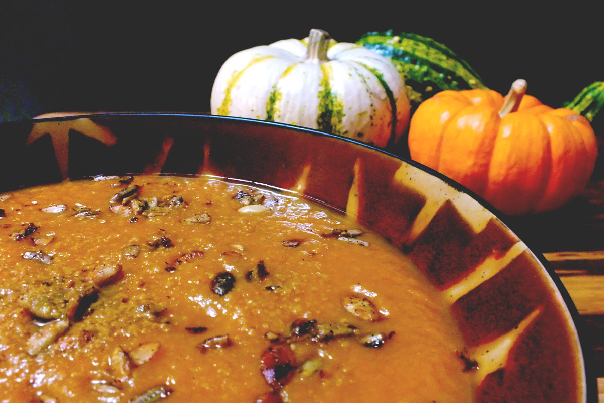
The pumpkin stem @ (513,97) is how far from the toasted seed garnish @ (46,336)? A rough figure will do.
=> Around 19 cm.
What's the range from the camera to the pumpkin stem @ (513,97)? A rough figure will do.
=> Approximately 22 cm.
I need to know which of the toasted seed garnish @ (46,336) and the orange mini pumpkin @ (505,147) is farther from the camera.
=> the orange mini pumpkin
